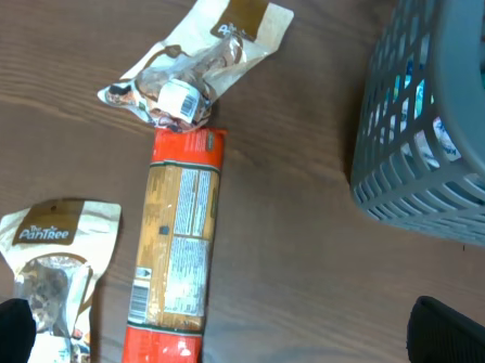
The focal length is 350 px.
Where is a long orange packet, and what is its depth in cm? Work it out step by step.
Pixel: (179, 217)
Endpoints: (138, 251), (208, 259)
Size in pixels = √((208 − 138)² + (259 − 251)²) = 70 px
Physical size ≈ 7.9 cm
Depth = focal length × physical size ÷ size in pixels = 350 × 7.9 ÷ 70 = 39.5 cm
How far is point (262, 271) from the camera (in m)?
0.408
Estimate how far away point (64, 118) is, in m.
0.465
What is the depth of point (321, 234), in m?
0.412
